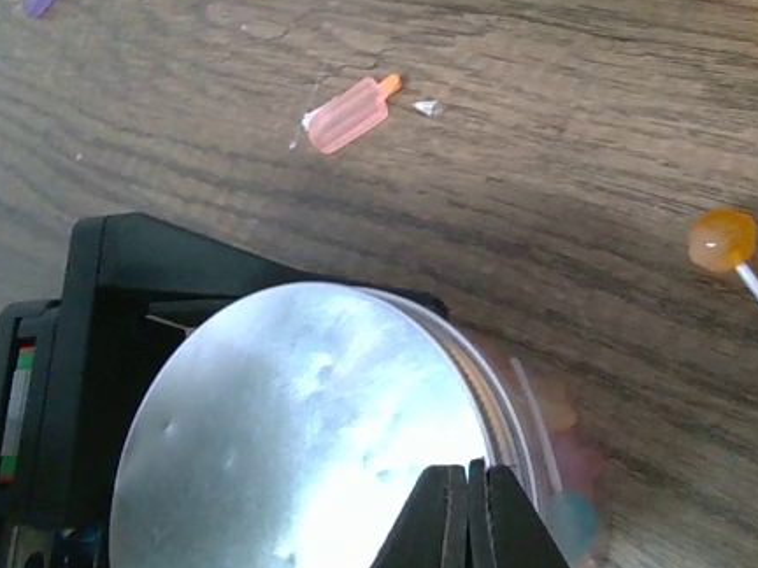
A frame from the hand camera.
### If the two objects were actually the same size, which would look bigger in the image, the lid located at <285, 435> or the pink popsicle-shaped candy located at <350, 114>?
The lid

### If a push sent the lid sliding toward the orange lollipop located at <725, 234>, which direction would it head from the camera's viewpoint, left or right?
Right

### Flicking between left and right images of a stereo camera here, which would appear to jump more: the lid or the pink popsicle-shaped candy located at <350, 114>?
The lid

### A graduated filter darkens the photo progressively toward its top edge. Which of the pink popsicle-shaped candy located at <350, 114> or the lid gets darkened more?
The pink popsicle-shaped candy

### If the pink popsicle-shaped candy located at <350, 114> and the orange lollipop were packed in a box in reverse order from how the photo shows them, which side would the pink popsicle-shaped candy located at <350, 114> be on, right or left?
Right

